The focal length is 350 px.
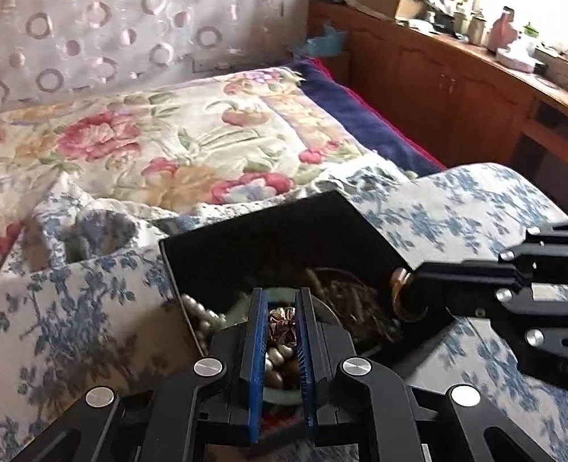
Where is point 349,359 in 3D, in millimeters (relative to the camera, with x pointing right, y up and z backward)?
(16, -33, -84)

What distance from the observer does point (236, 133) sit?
37.78 inches

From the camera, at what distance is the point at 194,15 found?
1.627 m

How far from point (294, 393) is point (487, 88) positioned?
138.9 centimetres

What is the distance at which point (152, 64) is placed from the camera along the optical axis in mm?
1709

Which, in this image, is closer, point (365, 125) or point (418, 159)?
point (418, 159)

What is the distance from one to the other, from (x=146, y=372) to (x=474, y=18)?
5.975ft

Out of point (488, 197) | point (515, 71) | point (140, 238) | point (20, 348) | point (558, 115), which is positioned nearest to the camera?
point (20, 348)

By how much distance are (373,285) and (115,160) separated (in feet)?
2.669

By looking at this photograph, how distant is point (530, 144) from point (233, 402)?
1.532 meters

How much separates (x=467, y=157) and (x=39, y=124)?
165.9 centimetres

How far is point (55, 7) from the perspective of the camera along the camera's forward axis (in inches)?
47.89

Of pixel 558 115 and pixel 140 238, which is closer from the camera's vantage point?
pixel 140 238

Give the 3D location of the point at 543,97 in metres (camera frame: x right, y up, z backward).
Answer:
(0.918, 0.454, -0.920)

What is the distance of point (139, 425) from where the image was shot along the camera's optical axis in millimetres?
66

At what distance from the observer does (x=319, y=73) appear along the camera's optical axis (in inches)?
50.60

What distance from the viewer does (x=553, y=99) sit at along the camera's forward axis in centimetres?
88.7

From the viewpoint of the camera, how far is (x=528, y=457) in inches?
1.77

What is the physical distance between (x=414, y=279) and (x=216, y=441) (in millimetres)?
121

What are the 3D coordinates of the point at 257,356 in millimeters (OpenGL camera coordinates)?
(-7, -33, -89)

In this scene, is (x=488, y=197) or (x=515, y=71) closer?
(x=488, y=197)

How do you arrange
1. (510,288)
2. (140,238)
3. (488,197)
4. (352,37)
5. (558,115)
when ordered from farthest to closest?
(352,37)
(558,115)
(140,238)
(488,197)
(510,288)

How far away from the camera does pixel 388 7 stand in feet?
4.626
